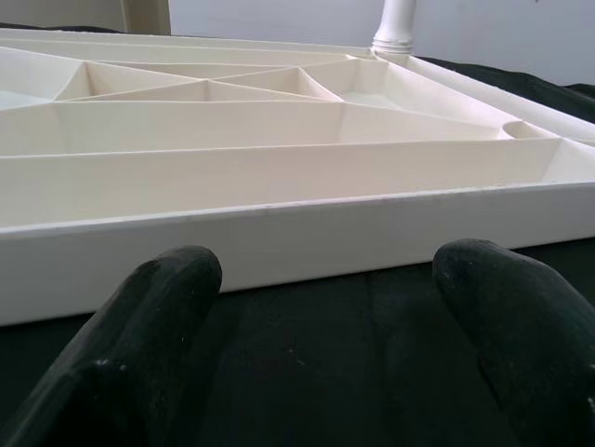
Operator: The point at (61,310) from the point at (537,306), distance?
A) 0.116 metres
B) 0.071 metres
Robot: A
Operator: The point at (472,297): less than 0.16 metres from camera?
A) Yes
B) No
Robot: A
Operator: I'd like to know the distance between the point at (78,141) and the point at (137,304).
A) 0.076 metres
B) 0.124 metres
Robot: B
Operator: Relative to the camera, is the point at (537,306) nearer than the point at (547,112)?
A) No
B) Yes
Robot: B
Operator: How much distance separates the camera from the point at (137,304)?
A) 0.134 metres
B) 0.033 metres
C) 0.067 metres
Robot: C
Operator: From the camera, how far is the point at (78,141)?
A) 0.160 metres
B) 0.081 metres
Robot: A
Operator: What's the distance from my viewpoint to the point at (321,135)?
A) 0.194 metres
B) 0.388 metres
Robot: A
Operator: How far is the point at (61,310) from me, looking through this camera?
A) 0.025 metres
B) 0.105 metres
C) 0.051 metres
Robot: B
